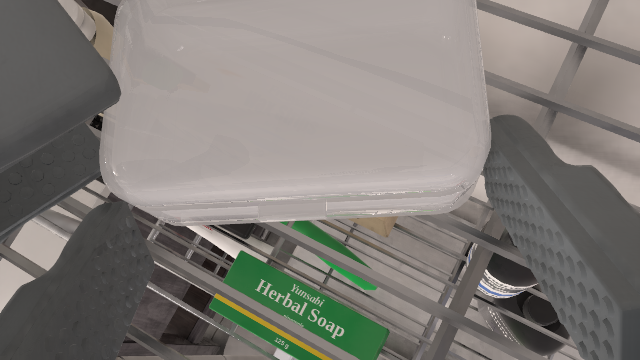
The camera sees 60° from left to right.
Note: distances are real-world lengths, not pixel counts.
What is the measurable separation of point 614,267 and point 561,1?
24.1cm

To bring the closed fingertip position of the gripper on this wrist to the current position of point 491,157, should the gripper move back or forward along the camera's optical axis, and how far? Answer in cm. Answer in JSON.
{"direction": "back", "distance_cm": 2.0}

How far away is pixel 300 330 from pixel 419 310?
596mm

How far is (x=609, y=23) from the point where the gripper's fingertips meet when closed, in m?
0.217

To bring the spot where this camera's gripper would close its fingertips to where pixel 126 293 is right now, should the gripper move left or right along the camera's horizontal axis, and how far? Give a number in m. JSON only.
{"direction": "left", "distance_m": 0.043}

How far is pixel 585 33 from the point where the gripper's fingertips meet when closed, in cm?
9.1

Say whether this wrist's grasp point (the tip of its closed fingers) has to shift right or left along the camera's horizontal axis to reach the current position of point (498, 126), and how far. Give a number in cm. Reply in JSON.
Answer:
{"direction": "right", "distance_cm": 4.6}

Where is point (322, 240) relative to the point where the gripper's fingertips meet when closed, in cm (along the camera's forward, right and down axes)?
(48.8, 0.6, 6.6)

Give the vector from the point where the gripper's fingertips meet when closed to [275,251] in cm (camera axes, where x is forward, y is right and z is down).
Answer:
(28.0, -3.1, 5.2)

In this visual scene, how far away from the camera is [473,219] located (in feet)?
2.383

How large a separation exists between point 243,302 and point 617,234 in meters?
0.094

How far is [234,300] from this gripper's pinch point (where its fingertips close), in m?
0.035

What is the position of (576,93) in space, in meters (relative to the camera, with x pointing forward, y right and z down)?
(0.348, 0.163, -0.055)

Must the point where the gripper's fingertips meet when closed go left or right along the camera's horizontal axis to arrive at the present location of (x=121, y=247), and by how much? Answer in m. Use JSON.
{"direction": "left", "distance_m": 0.045}

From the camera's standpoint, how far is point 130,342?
105.0 centimetres

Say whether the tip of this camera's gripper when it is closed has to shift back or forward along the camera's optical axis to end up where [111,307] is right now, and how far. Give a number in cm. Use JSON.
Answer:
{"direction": "back", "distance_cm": 2.3}

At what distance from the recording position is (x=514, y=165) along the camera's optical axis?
0.112 m

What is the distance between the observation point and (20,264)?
0.526 feet

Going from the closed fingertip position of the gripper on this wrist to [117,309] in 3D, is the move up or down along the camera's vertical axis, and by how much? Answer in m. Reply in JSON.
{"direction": "down", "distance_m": 0.026}

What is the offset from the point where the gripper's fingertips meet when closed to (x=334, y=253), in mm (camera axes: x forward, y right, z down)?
(1, 7, 16)
